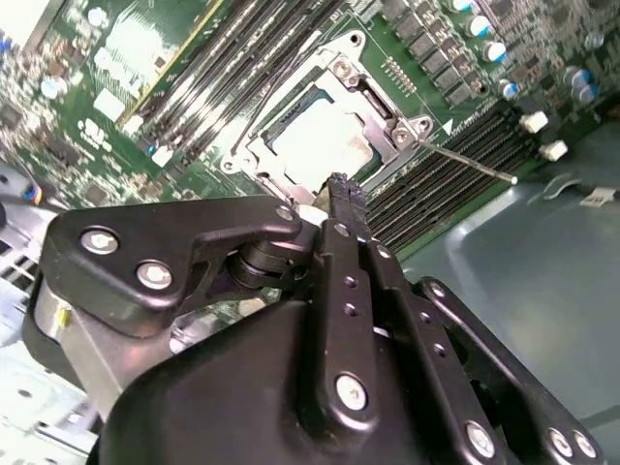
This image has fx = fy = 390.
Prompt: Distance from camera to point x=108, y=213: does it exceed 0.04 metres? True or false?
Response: true

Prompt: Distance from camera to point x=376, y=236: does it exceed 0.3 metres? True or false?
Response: false

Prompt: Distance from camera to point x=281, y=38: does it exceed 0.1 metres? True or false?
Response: true

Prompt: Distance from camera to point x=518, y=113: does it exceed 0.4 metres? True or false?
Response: false

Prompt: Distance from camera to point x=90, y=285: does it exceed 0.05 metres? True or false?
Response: true

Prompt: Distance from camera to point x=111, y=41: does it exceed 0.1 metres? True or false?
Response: true

